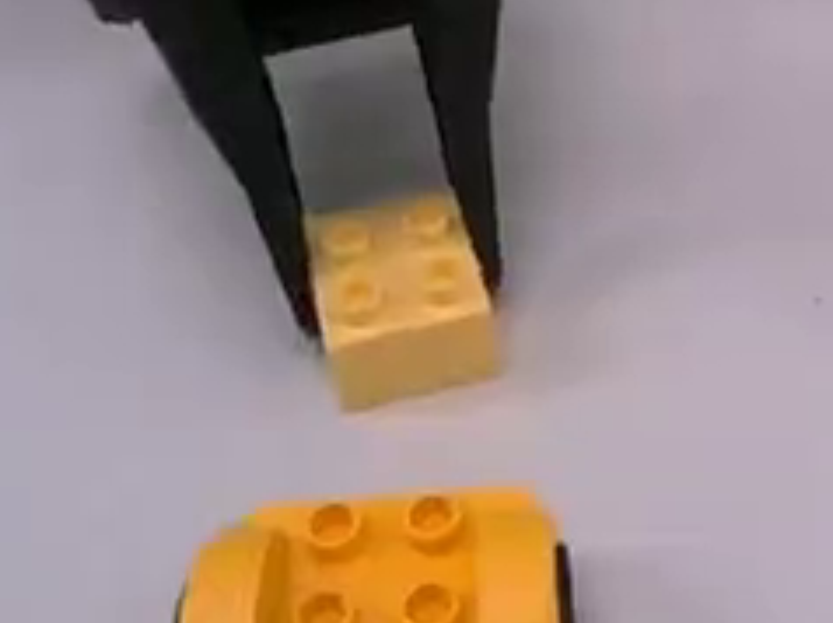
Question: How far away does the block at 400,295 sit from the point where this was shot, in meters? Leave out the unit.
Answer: 0.262

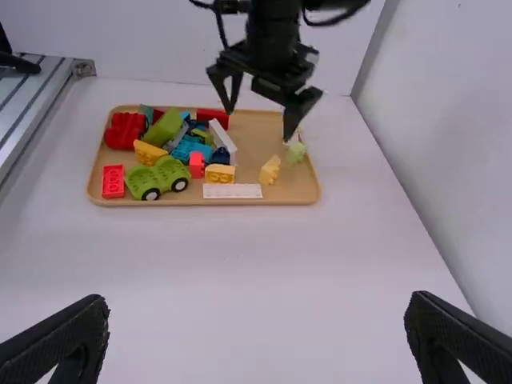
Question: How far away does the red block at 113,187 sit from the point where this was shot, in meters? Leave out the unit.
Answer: 0.480

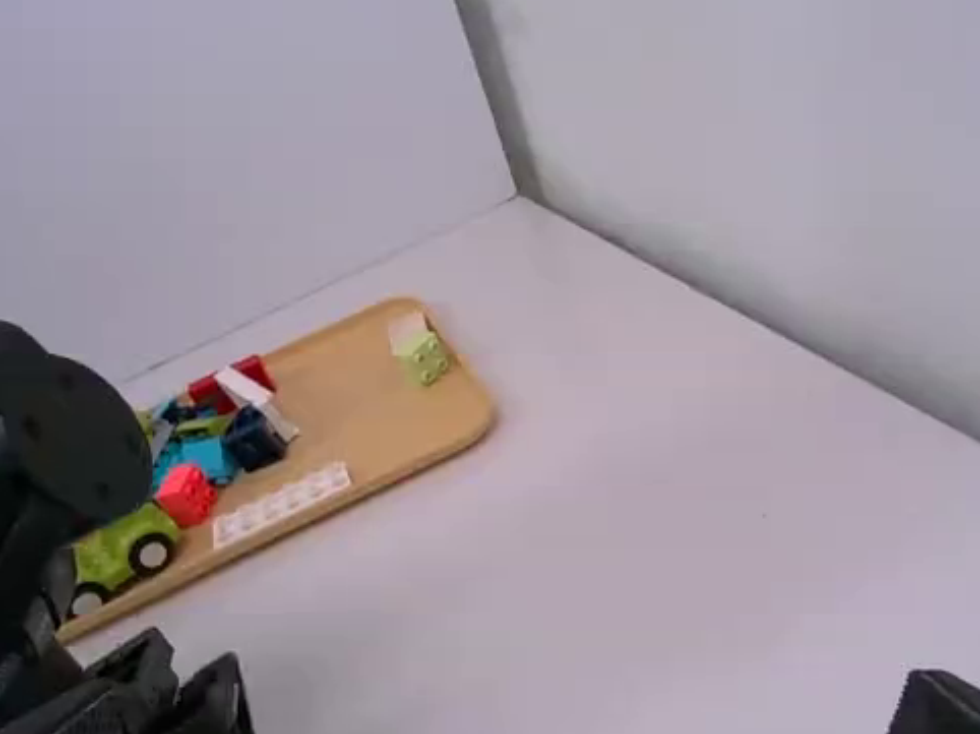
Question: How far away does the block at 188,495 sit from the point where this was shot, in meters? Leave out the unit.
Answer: 0.543

